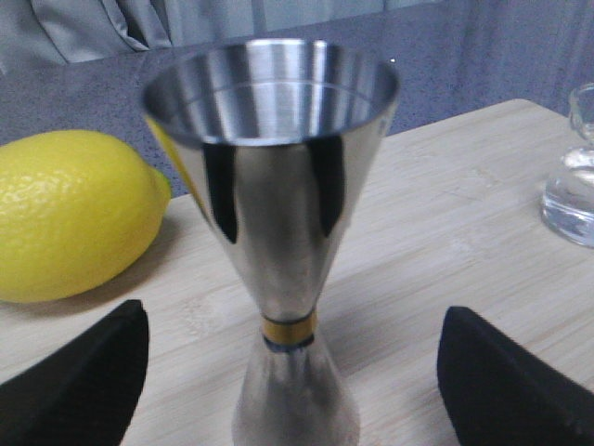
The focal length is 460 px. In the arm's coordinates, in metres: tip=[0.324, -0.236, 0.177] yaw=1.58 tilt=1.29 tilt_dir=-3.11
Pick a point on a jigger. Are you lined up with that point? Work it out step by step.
Jigger: pixel (271, 125)
Going straight down, the gripper lands at: (295, 334)
Gap right in the image: about -0.006 m
Gap up in the image: about 0.019 m
Image right, in the arm's axes = (cos(yaw), sin(yaw)) = (cos(1.58), sin(1.58)) = (-0.009, 1.000)
Image up, in the arm's axes = (-sin(yaw), cos(yaw)) = (-1.000, -0.009)
Move = gap right * image right + gap up * image up = -0.006 * (-0.009, 1.000) + 0.019 * (-1.000, -0.009) = (-0.019, -0.006) m
Target = tip + move = (0.324, -0.236) + (-0.019, -0.006) = (0.305, -0.242) m
Distance to move = sqrt((-0.019)^2 + (-0.006)^2) = 0.01992 m
Lined up (within 0.02 m)? 0.01992 < 0.02, so yes
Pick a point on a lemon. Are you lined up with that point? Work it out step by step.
Lemon: pixel (83, 203)
Going straight down, the gripper lands at: (295, 334)
Gap right in the image: about -0.077 m
Gap up in the image: about 0.061 m
Image right, in the arm's axes = (cos(yaw), sin(yaw)) = (cos(1.58), sin(1.58)) = (-0.009, 1.000)
Image up, in the arm's axes = (-sin(yaw), cos(yaw)) = (-1.000, -0.009)
Move = gap right * image right + gap up * image up = -0.077 * (-0.009, 1.000) + 0.061 * (-1.000, -0.009) = (-0.060, -0.078) m
Target = tip + move = (0.324, -0.236) + (-0.060, -0.078) = (0.264, -0.314) m
Distance to move = sqrt((-0.060)^2 + (-0.078)^2) = 0.098 m
Lined up (within 0.02 m)? 0.098 >= 0.02, so no
